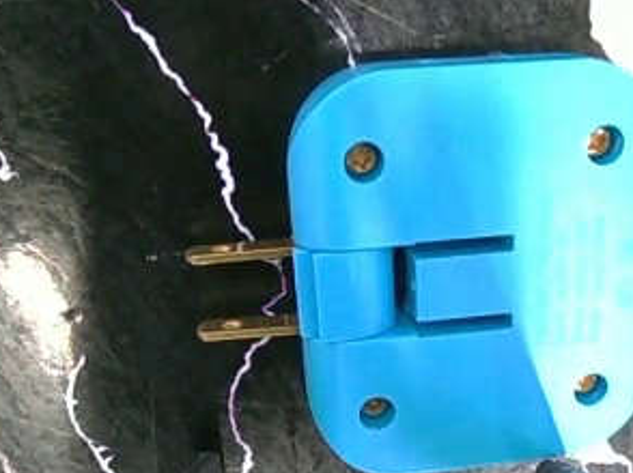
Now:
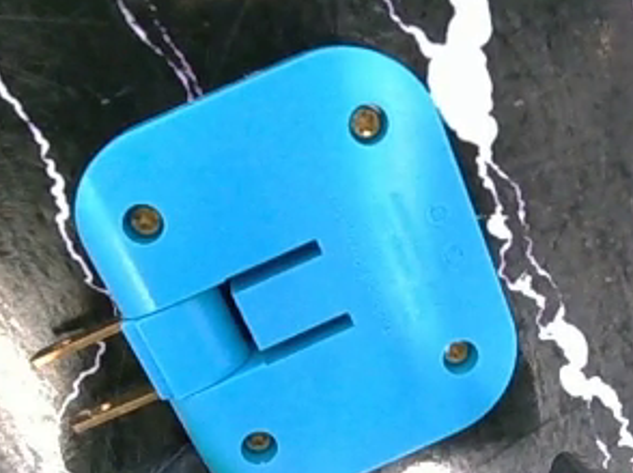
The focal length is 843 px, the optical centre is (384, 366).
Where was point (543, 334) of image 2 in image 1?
out of view
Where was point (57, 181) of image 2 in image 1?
[221, 154]
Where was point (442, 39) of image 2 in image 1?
out of view
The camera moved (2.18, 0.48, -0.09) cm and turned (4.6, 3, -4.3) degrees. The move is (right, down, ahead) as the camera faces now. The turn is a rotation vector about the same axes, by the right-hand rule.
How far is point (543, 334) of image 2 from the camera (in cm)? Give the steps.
In image 1: out of view, so can't triangulate
Depth ≈ 15.6 cm
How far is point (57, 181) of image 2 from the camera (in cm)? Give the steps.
In image 1: (221, 154)
Lens distortion: small
Without the rotation = (221, 154) rotated by (-4.6, -3, 4.3) degrees = (192, 210)
Shift in x = 192 − 57 = 135 px
Pixels from centre = 192 − 384 = -192 px
Depth = (focal length × move right − pixels from centre × move ahead) / shift = (843 × 2.18 − (-192) × (-0.09)) / 135 = (1837.74 − 17.28) / 135 = 1820.46 / 135 = 13.5 cm
